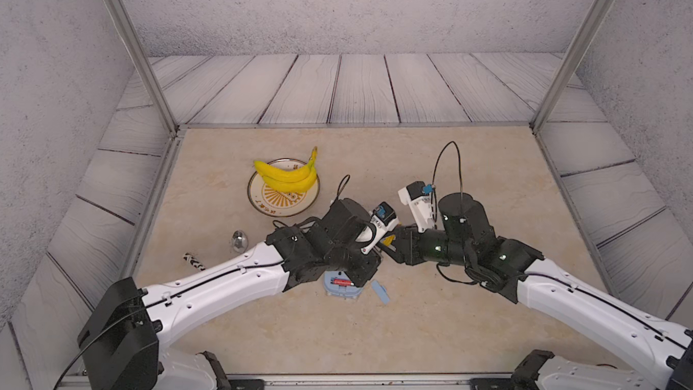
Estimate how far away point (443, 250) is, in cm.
65.6
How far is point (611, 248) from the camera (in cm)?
95.6
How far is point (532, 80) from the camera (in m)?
1.152
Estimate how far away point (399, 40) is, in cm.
105.1
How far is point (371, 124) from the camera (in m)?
1.269
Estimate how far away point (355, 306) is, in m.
0.869
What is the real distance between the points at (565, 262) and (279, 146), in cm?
83.1
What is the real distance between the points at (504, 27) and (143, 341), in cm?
104.1
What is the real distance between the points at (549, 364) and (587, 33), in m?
0.806
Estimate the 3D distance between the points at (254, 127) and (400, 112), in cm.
47.6
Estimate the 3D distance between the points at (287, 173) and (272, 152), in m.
0.172
